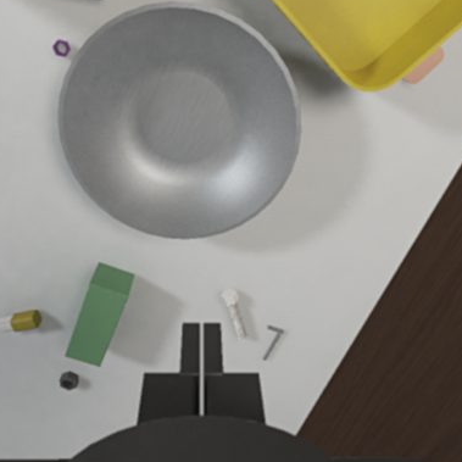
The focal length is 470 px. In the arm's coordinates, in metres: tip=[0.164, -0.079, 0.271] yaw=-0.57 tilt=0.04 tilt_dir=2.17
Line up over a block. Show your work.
Block: at (99, 313)
Going straight down, the gripper lands at: (213, 144)
Error right in the picture: about -0.090 m
Error up in the picture: about -0.134 m
Picture right, in the arm's axes = (cos(yaw), sin(yaw)) = (cos(-0.57), sin(-0.57)) = (0.842, -0.540)
Picture up, in the arm's axes = (-sin(yaw), cos(yaw)) = (0.540, 0.842)
Move = error right * picture right + error up * picture up = -0.090 * (0.842, -0.540) + (-0.134) * (0.540, 0.842) = (-0.148, -0.064) m
Goal = tip + move = (0.164, -0.079) + (-0.148, -0.064) = (0.016, -0.143) m
Distance to move = sqrt((-0.148)^2 + (-0.064)^2) = 0.161 m
Lined up already (within 0.02 m)? 0.161 >= 0.02, so no
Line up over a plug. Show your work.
Plug: at (20, 322)
Going straight down, the gripper lands at: (213, 144)
Error right in the picture: about -0.167 m
Error up in the picture: about -0.160 m
Picture right, in the arm's axes = (cos(yaw), sin(yaw)) = (cos(-0.57), sin(-0.57)) = (0.842, -0.540)
Picture up, in the arm's axes = (-sin(yaw), cos(yaw)) = (0.540, 0.842)
Move = error right * picture right + error up * picture up = -0.167 * (0.842, -0.540) + (-0.160) * (0.540, 0.842) = (-0.227, -0.045) m
Goal = tip + move = (0.164, -0.079) + (-0.227, -0.045) = (-0.063, -0.124) m
Distance to move = sqrt((-0.227)^2 + (-0.045)^2) = 0.231 m
Lined up already (within 0.02 m)? 0.231 >= 0.02, so no
